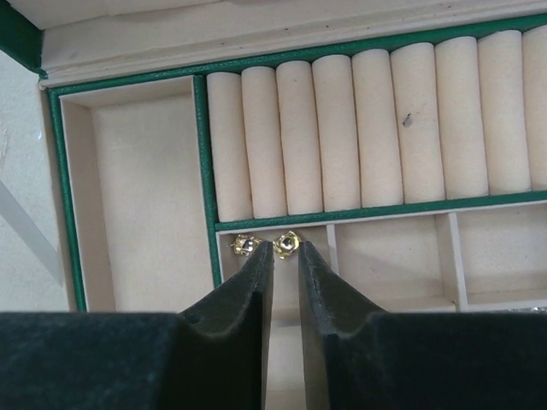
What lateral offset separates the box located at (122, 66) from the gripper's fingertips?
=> 6.8 centimeters to the left, more or less.
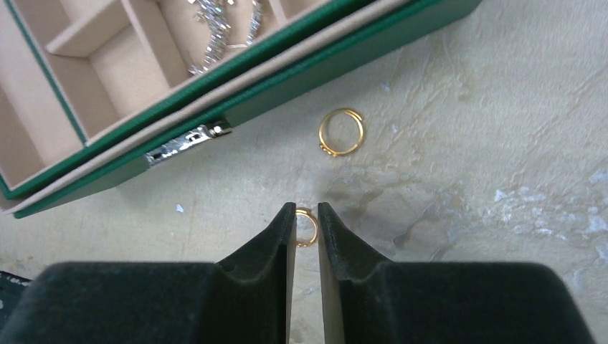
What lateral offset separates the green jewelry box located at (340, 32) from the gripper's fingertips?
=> 1.0 centimeters to the right, more or less.
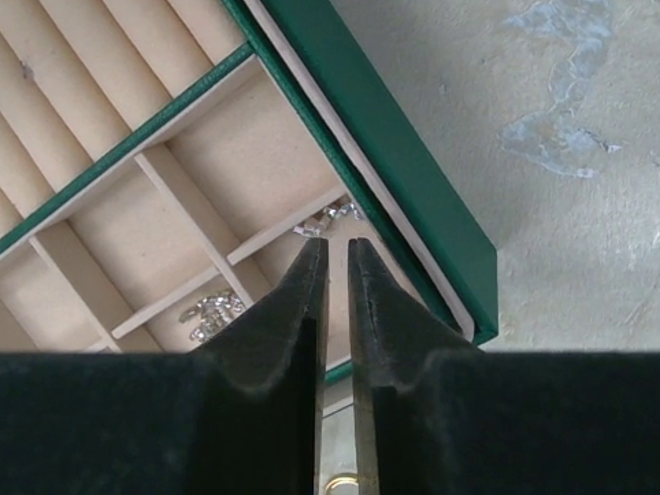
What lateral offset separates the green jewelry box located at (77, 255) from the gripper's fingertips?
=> 8.4 centimeters to the left, more or less.
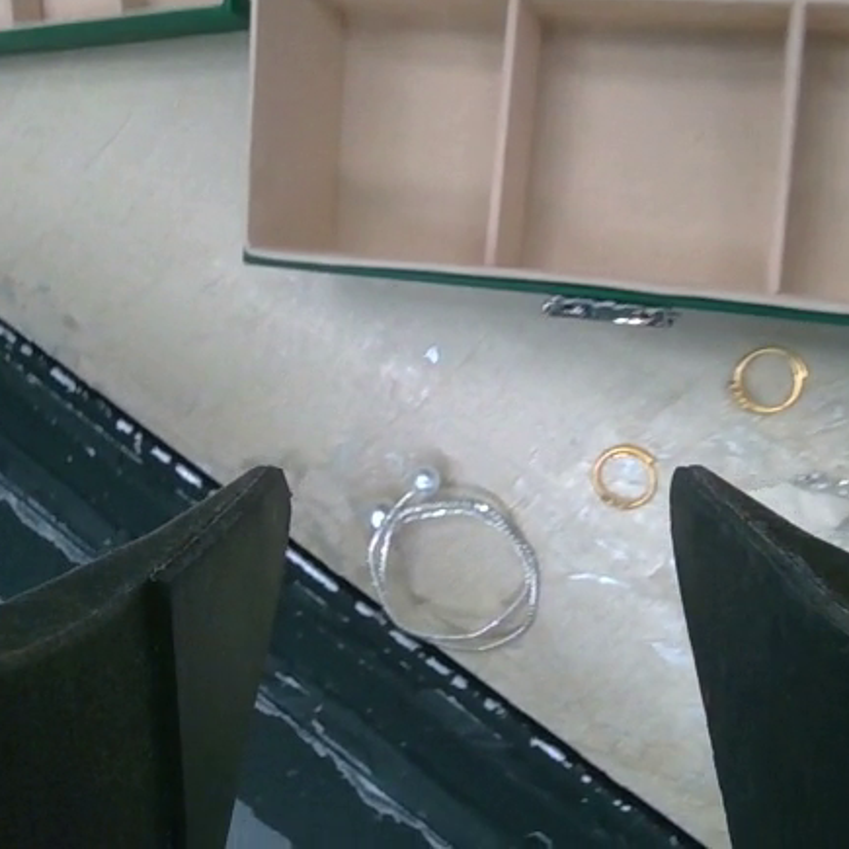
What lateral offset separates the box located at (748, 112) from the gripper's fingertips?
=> 8.3 centimeters to the right, more or less.
